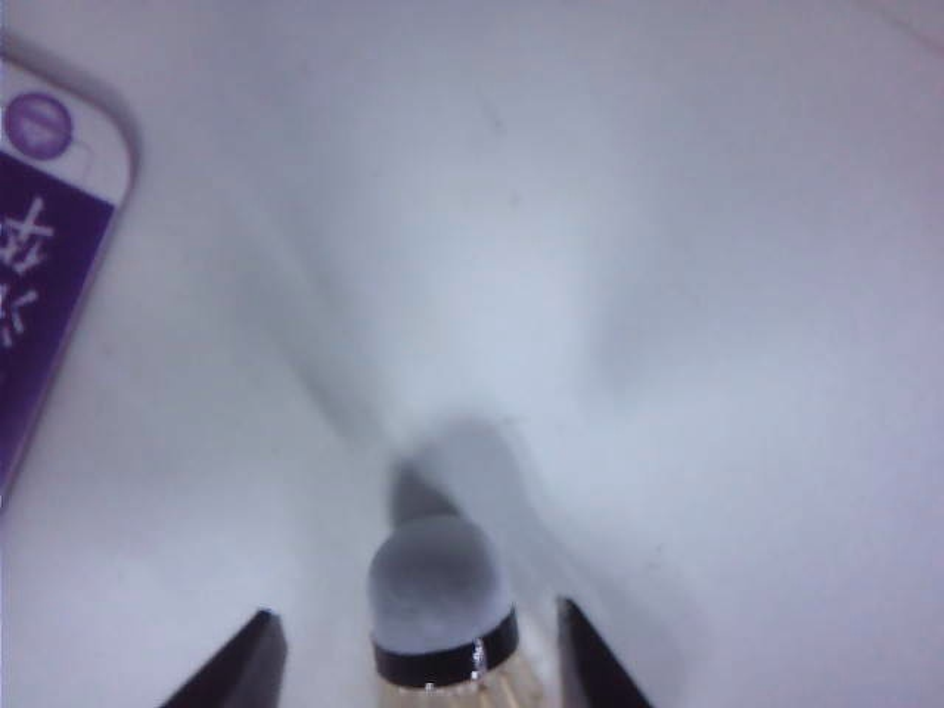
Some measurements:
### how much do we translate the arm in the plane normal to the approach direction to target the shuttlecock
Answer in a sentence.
It needs 0.3 cm right and 1.8 cm down.

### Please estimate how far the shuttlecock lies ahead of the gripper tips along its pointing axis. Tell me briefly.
Approx. 0.9 cm.

